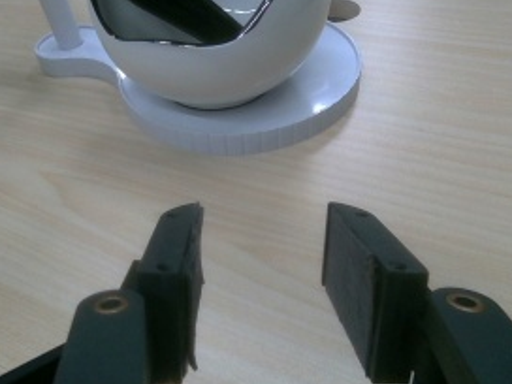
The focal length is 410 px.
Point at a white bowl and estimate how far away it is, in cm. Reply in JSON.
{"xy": [208, 74], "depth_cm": 20.5}
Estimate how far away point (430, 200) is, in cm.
20.5
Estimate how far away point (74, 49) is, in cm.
32.2
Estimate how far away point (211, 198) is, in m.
0.223
